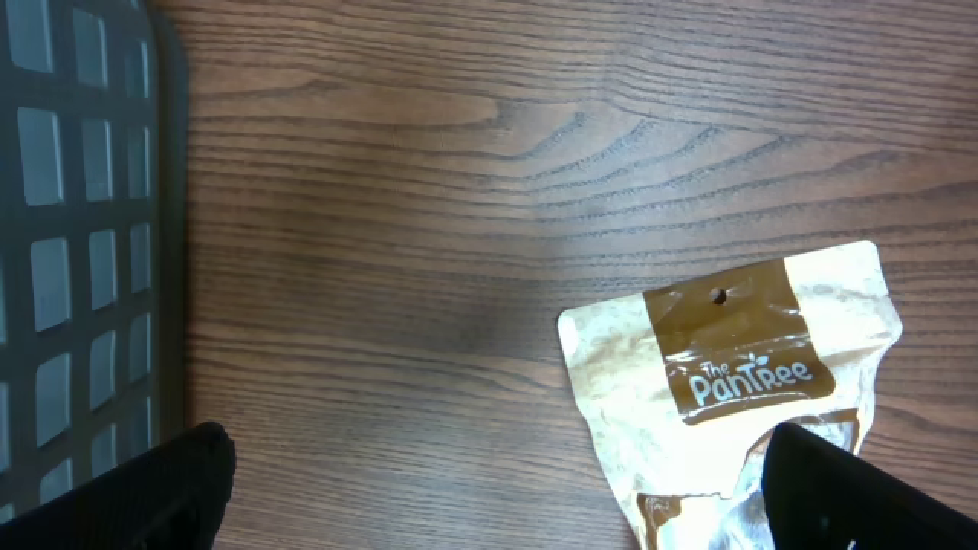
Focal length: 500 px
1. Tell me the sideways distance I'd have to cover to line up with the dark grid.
left by 12.3 centimetres
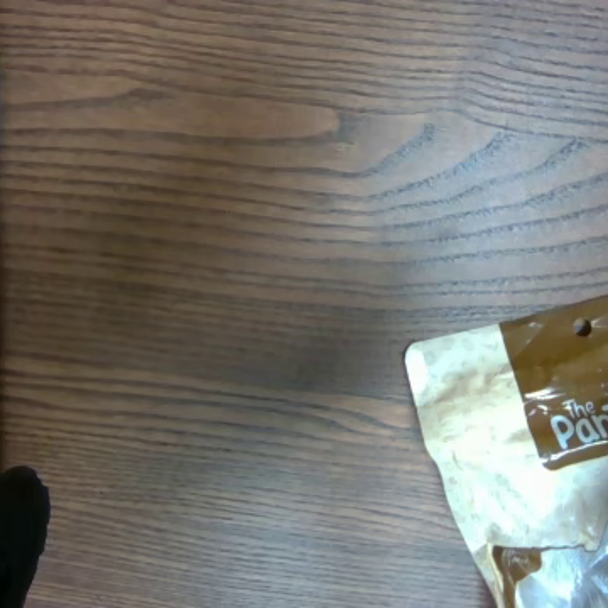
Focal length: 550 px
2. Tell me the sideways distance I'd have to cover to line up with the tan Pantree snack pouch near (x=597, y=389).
right by 12.1 centimetres
